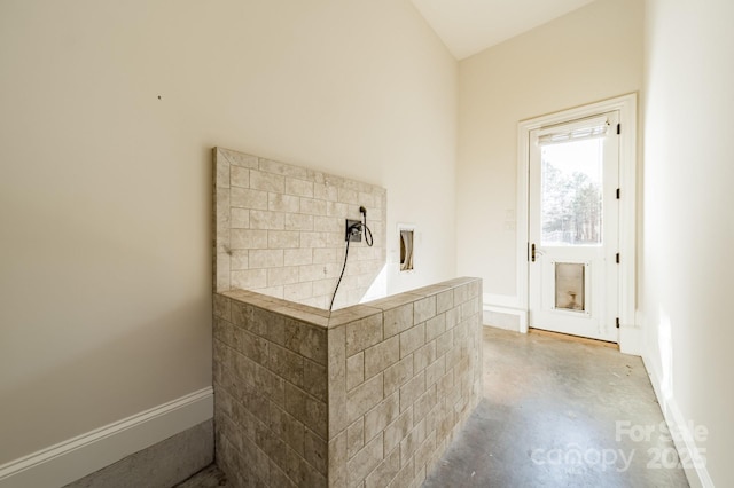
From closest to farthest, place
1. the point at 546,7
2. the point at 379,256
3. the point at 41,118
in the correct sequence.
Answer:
the point at 41,118
the point at 379,256
the point at 546,7

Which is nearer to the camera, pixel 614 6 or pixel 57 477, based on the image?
pixel 57 477

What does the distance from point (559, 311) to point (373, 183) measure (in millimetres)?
2529

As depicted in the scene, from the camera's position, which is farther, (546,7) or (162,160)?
(546,7)

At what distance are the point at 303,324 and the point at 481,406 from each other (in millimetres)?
1555

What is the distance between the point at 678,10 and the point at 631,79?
147cm

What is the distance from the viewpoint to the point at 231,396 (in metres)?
1.29

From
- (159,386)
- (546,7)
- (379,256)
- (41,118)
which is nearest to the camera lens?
(41,118)

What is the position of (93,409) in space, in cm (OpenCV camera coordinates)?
(-108, 65, 111)

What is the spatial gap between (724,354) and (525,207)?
249 centimetres

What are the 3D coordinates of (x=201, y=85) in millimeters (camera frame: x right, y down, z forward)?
(-821, -787, 1396)

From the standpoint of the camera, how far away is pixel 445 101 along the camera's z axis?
351cm

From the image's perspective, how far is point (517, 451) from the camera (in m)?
1.43

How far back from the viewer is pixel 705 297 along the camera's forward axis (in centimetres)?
114

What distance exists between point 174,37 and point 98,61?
1.16 feet

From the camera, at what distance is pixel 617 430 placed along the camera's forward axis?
160 centimetres

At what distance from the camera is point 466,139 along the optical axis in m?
3.74

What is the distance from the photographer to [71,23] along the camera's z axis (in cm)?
106

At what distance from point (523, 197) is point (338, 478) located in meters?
3.31

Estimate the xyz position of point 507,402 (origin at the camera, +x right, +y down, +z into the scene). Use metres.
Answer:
(0.93, 1.05, 1.86)

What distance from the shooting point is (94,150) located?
1.11m

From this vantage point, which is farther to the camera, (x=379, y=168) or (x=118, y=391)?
(x=379, y=168)

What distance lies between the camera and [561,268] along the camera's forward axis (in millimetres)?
3096
